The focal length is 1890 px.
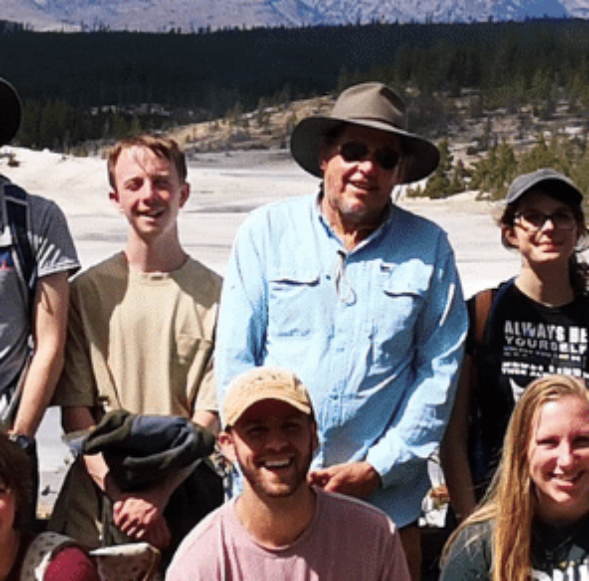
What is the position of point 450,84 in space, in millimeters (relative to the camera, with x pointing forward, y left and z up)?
(4844, -395, 519)

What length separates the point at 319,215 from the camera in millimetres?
4360

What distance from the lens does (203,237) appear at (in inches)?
177

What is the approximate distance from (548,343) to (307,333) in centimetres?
56

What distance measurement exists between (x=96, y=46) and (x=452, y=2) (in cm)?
90

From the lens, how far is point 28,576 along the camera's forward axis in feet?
13.6

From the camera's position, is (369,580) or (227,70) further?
(227,70)

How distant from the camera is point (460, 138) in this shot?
473cm

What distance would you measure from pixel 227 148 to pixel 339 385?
0.76m

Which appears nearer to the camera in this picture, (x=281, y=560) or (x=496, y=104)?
(x=281, y=560)

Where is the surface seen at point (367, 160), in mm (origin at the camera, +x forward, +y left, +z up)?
(4322, -165, 294)

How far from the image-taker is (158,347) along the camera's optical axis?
4414 mm

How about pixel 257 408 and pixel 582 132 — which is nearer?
pixel 257 408

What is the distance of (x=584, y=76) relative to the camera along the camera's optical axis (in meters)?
4.87

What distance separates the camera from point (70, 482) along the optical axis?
14.6ft

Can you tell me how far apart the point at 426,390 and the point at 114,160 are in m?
0.89

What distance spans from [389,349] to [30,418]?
833 mm

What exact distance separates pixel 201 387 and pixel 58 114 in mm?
795

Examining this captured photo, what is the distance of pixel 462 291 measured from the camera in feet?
14.2

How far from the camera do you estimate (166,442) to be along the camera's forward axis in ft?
14.2

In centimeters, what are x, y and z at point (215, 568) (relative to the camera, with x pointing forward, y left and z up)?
(401, 17, -59)
